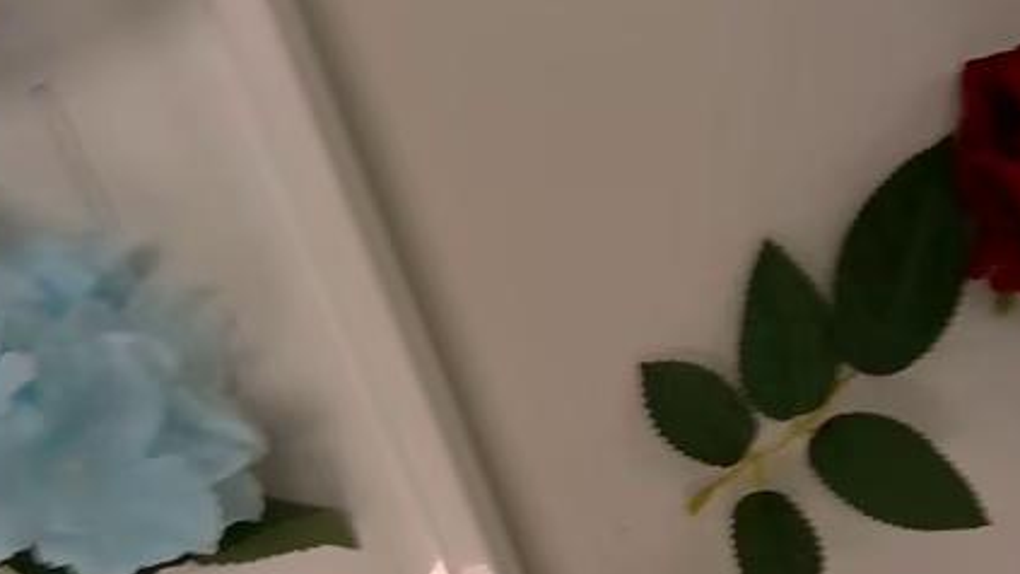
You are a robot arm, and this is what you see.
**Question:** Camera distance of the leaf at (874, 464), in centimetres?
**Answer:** 30.6 centimetres

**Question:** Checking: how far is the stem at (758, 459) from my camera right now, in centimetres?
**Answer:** 31.8 centimetres

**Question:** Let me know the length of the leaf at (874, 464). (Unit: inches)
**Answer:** 2.2 inches

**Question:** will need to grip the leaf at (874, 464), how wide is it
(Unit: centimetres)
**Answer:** 3.0 centimetres

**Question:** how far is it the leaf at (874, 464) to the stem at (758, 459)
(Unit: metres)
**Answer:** 0.037 metres

